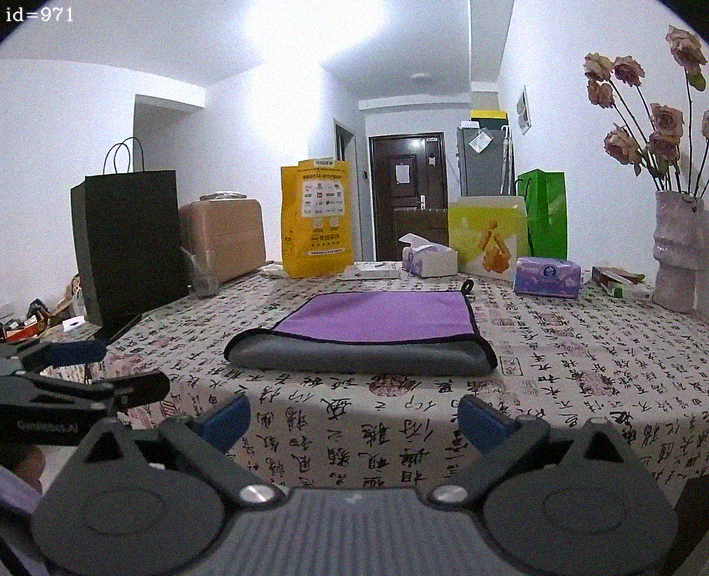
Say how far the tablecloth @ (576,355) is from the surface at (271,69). They're about 3761 mm apart.
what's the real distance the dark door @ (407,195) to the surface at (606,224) 4122 mm or so.
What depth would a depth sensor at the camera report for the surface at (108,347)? That's 429 mm.
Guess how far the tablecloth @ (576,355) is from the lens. Around 326 mm.
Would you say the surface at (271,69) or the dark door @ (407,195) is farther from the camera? The dark door @ (407,195) is further.
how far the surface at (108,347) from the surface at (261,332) Estimated: 302 mm.
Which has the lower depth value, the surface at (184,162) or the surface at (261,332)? The nearer one is the surface at (261,332).
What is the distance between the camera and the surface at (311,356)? I'd say 344 mm.
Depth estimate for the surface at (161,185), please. The depth is 624 mm.
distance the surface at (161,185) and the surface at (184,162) 3455 mm
